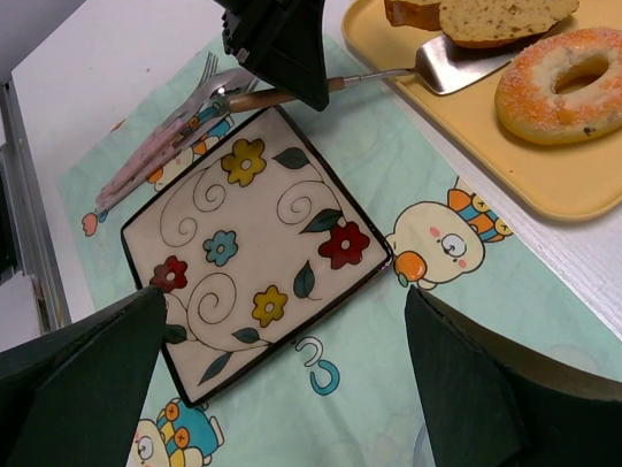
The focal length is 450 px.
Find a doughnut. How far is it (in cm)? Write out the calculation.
Position in the image: (542, 115)
Edge pixels: (562, 33), (586, 139)
Apparent span = √((586 - 562)² + (139 - 33)²) = 109 px
Real span ≈ 7.9 cm
Distance from the camera = focal length × real span / apparent span = 450 × 7.9 / 109 = 32.6 cm
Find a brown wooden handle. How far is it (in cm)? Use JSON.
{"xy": [263, 98], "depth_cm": 36.9}
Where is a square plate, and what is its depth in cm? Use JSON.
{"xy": [255, 242], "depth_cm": 40.3}
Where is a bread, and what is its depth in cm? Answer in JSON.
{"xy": [483, 14], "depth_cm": 36.5}
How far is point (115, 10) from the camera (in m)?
0.66
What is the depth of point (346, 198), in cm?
37.0
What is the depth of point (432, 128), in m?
0.38
